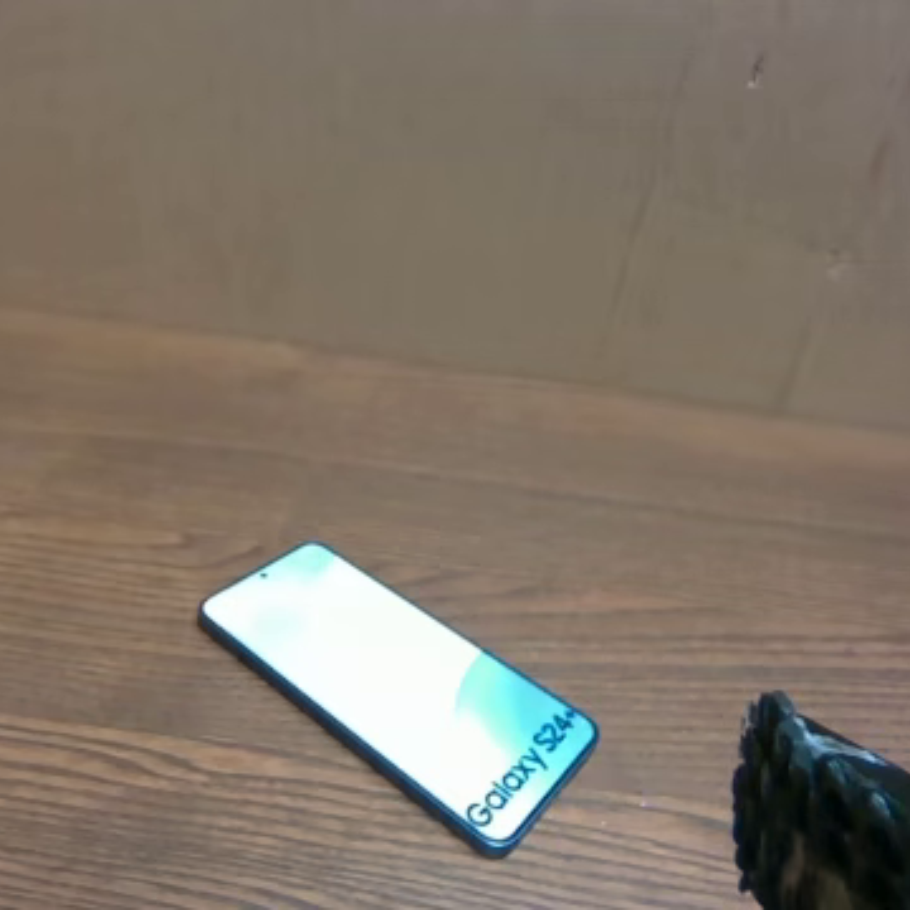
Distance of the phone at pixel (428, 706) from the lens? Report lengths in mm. I'd estimate 315 mm.
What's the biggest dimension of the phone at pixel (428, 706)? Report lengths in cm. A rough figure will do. I'd put the phone at pixel (428, 706) at 16 cm.
